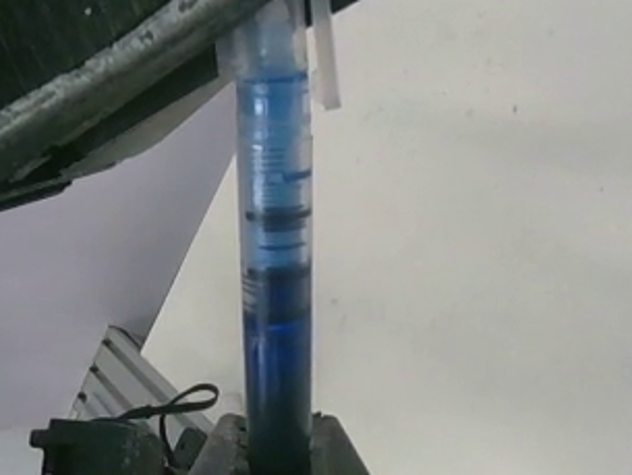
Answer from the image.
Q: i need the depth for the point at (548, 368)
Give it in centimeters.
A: 39.5 centimeters
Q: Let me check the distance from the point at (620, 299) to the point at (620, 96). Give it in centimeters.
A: 11.3 centimeters
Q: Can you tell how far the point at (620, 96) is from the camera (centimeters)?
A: 43.1 centimeters
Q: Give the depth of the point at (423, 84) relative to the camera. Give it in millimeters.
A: 557 millimeters
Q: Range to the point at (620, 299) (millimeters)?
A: 381 millimeters
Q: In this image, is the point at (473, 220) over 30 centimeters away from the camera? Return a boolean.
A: true
